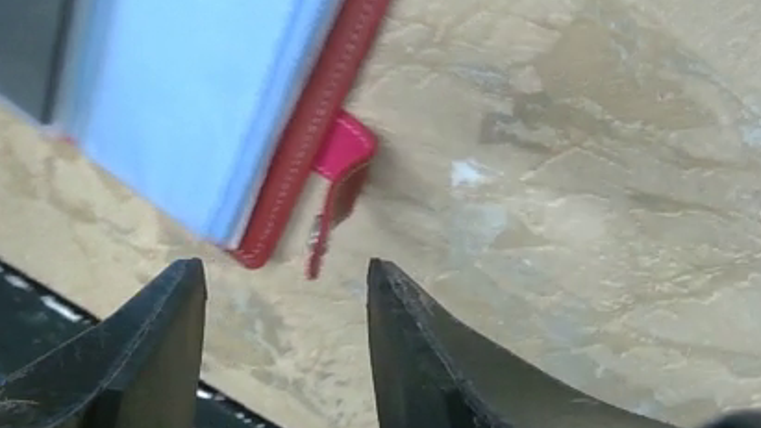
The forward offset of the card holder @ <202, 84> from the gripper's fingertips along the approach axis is 3.1 inches.
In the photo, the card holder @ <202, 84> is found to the left of the gripper.
